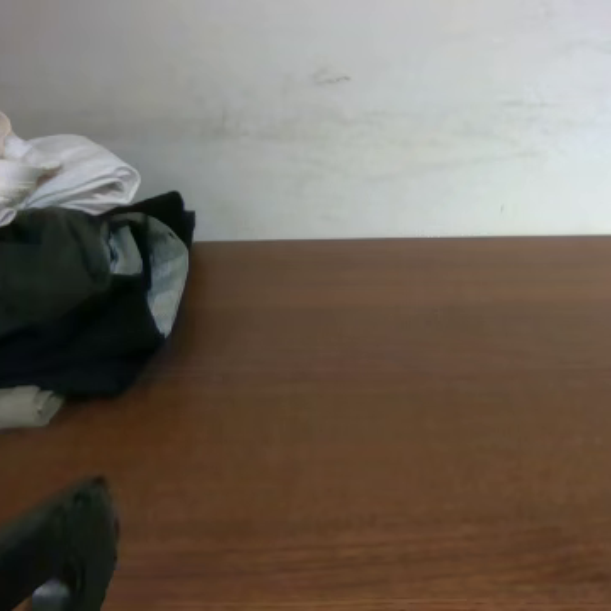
Operator: What about the cloth at pixel x=14, y=408, within 800 millimeters of the jaw tips? Reply YES or NO.
Robot: YES
Operator: what's the forward distance to the black garment at pixel x=77, y=355 from the fingertips along the tool axis
(Unit: mm) Leave out the unit.
Robot: 235
Operator: Tell me which way, left or right, the TCP should go for the black garment at pixel x=77, y=355.
Robot: left
